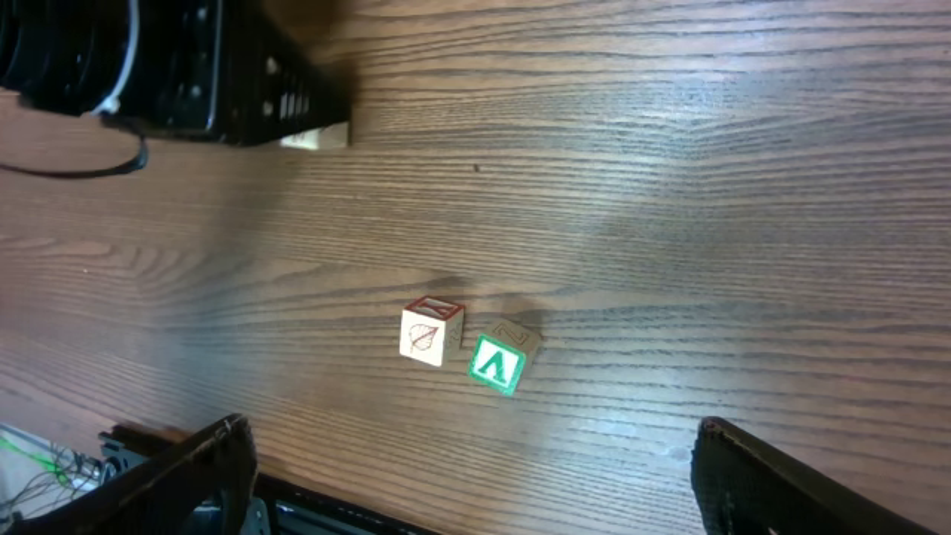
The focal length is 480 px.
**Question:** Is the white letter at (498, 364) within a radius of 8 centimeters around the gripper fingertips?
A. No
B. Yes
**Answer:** A

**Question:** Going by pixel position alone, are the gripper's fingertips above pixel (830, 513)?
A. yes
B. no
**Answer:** A

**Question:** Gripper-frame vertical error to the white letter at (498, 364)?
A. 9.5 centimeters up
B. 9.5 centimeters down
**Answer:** B

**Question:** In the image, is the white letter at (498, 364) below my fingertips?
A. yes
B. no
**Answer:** B

